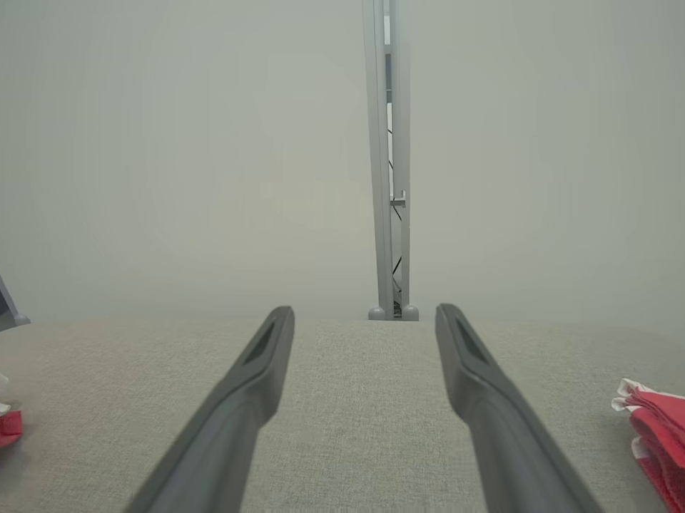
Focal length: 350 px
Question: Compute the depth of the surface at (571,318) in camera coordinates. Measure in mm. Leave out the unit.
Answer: 739

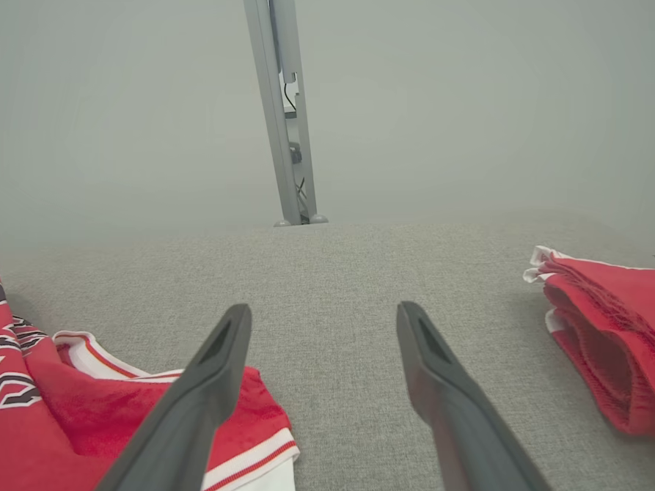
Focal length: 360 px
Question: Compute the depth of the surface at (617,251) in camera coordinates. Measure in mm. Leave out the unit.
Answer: 362

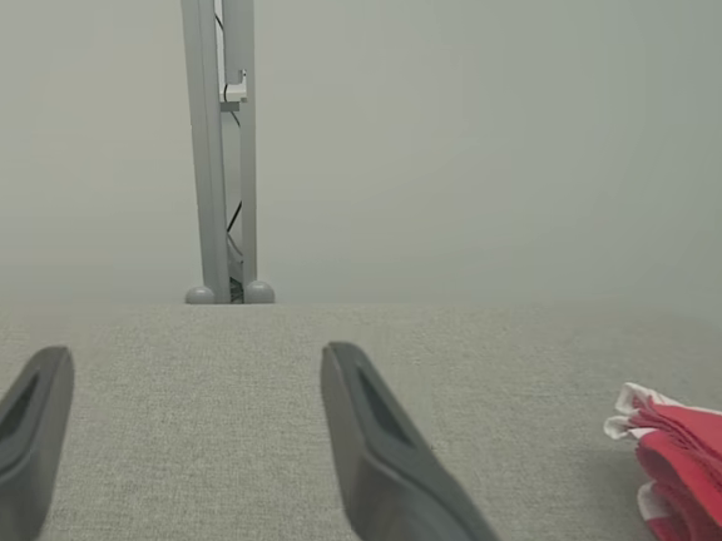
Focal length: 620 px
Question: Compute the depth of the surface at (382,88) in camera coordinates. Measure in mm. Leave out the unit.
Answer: 723

